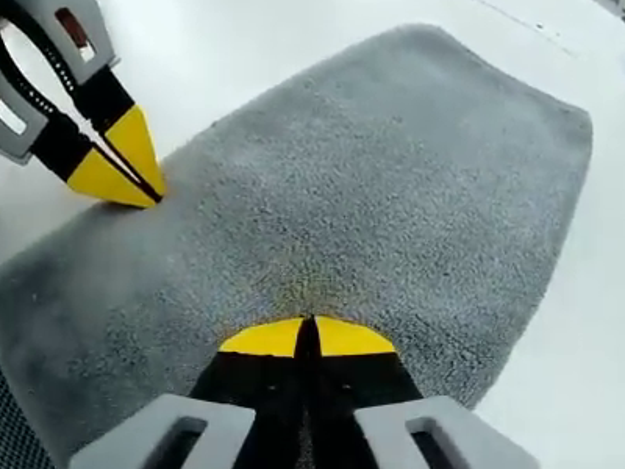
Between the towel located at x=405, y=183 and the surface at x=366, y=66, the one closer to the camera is the towel located at x=405, y=183.
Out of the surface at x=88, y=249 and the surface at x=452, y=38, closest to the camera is the surface at x=88, y=249.
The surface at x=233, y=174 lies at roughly 6 inches from the camera.
